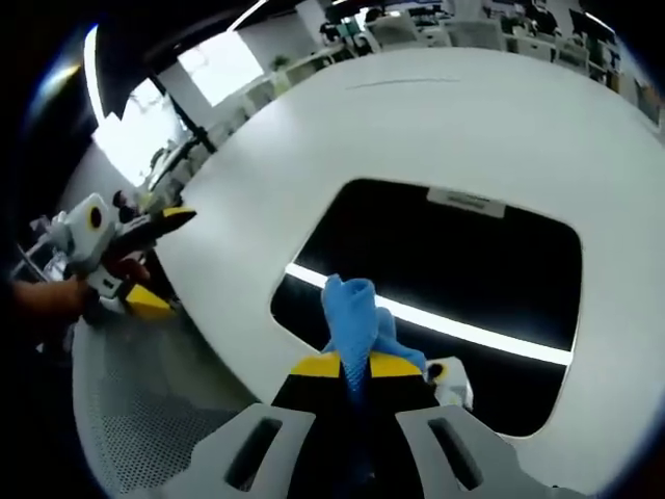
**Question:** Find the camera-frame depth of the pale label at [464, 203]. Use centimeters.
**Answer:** 15.7 cm.

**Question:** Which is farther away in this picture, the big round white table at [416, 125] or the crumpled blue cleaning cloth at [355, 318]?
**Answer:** The big round white table.

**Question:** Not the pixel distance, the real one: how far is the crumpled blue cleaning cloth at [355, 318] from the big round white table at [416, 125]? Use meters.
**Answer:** 0.266 m.

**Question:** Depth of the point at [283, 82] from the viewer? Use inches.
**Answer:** 108.3 in.

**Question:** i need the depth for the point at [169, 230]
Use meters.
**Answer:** 0.229 m.

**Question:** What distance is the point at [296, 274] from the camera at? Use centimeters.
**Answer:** 18.6 cm.

